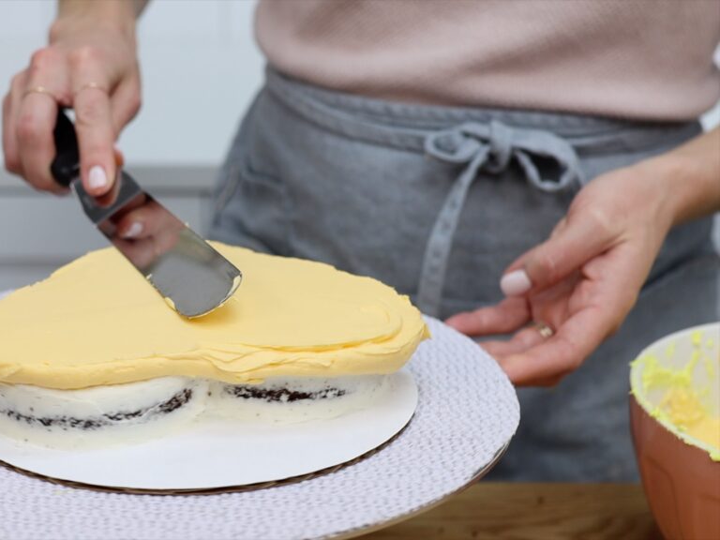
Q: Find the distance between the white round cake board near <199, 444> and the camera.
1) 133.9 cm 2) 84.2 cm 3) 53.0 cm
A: 2) 84.2 cm
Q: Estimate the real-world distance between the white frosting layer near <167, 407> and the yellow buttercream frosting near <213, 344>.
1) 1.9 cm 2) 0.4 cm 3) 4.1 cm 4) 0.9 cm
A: 3) 4.1 cm
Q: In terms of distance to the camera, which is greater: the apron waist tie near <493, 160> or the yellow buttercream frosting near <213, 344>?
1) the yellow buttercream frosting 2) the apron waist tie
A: 2) the apron waist tie
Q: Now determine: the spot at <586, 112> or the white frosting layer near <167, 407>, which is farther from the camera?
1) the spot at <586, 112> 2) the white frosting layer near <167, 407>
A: 1) the spot at <586, 112>
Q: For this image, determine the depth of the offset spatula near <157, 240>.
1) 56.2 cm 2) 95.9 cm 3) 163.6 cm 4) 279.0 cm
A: 2) 95.9 cm
